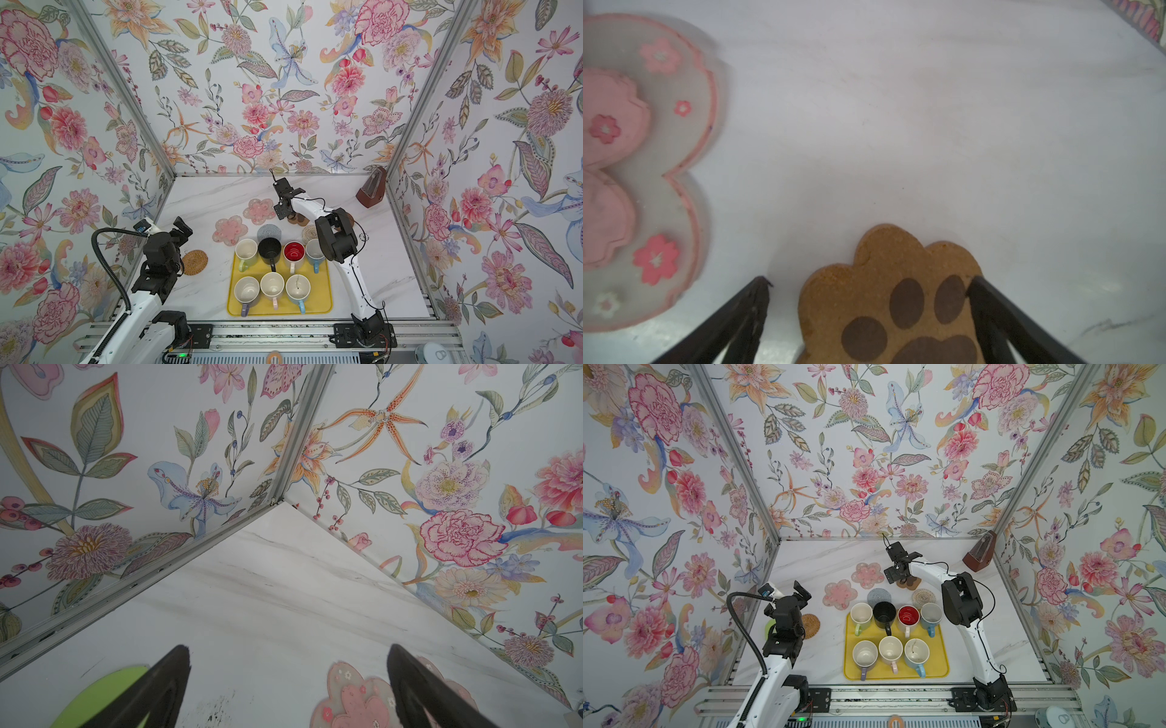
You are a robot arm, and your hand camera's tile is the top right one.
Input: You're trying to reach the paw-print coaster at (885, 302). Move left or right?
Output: right
